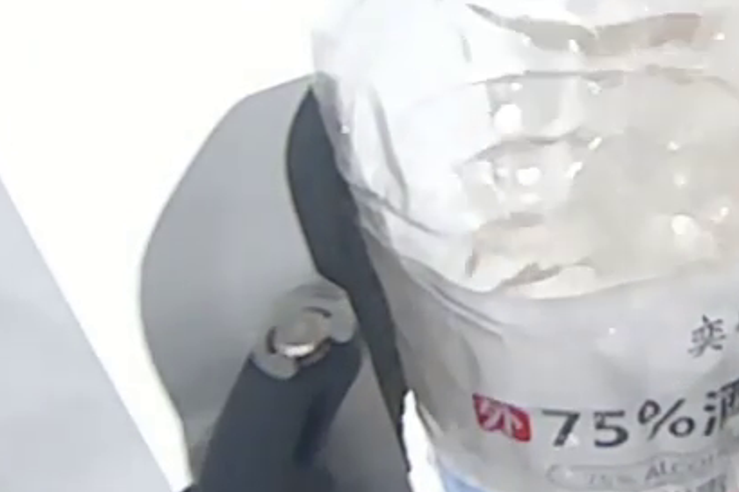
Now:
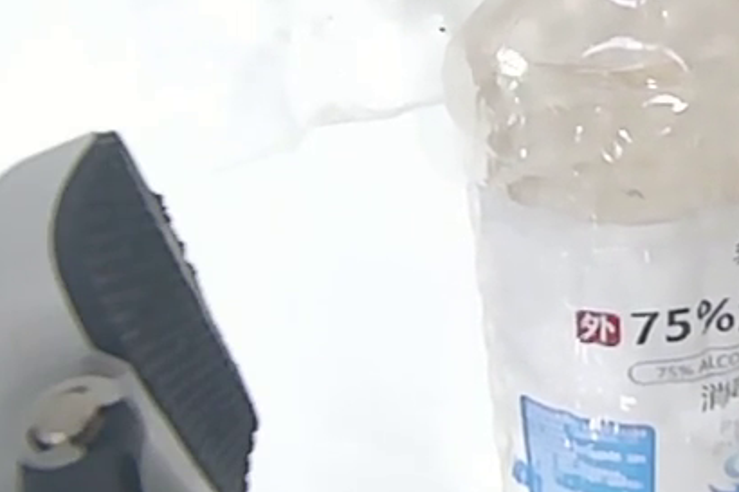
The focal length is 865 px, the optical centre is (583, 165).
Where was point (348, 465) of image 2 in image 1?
out of view
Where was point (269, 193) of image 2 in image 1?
hidden
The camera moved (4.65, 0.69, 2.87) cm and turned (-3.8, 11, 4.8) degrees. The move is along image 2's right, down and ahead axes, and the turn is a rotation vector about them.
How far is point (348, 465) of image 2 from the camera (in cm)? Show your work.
Same point in image 1: out of view, so can't triangulate
Depth ≈ 26.6 cm
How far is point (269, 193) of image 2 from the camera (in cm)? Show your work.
Same point in image 1: hidden, so can't triangulate
Depth ≈ 21.4 cm
